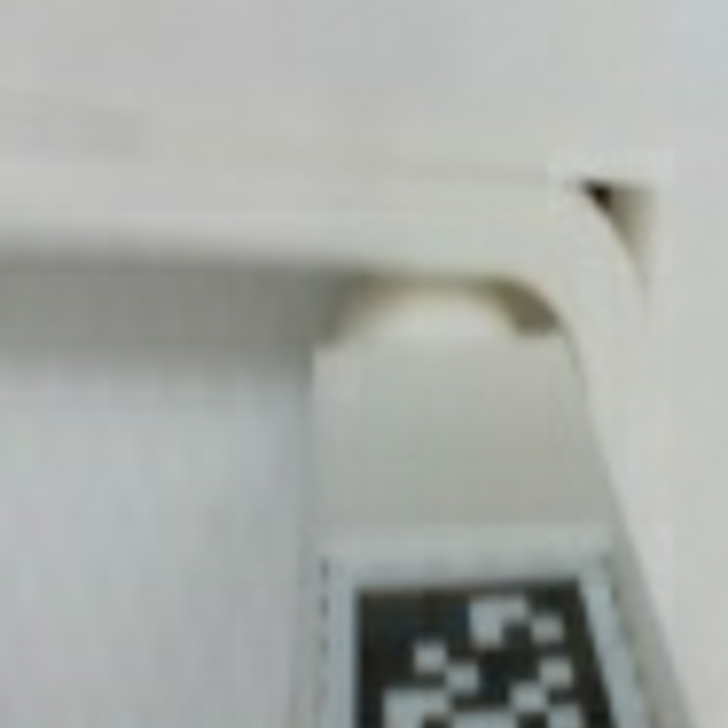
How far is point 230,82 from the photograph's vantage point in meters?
0.150

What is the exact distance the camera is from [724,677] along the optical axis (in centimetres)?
16.0

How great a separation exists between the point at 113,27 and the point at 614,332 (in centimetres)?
6.5

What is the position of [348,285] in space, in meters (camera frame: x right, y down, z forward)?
(-0.002, -0.006, 0.172)

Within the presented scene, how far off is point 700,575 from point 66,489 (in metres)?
0.091

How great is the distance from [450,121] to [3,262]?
6.8cm

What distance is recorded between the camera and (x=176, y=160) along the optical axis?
0.151 meters

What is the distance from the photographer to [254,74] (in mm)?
150

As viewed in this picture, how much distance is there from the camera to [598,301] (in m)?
0.153

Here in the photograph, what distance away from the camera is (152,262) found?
179 millimetres

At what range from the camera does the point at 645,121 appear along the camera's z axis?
0.151 meters

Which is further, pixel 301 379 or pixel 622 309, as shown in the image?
pixel 301 379

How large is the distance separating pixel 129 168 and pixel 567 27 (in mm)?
54

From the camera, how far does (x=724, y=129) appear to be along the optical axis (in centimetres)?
15.1

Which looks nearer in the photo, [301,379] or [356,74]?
[356,74]

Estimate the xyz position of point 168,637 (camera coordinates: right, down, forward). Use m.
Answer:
(-0.029, 0.023, 0.186)

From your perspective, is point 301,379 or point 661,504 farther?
point 301,379

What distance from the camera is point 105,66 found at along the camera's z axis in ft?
0.490

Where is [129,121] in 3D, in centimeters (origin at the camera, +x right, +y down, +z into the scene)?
(-2.8, -1.6, 15.0)
